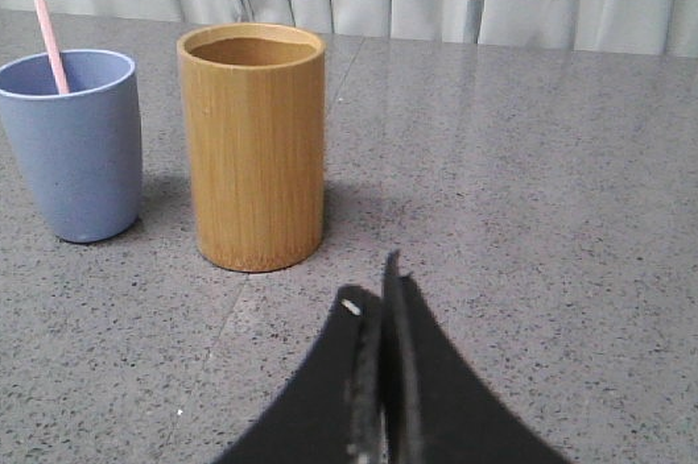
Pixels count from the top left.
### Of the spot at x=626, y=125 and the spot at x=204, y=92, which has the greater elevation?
The spot at x=204, y=92 is higher.

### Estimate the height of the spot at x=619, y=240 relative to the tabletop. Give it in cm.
Its height is 0.0 centimetres.

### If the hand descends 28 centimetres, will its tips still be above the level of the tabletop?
No.

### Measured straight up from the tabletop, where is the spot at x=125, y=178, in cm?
Its height is 4.2 centimetres.

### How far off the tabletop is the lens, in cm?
It's 24.7 centimetres up.

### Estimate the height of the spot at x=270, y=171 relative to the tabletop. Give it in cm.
It's 6.9 centimetres up.

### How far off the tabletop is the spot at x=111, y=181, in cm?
Its height is 4.4 centimetres.

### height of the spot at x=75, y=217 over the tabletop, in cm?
It's 2.3 centimetres up.

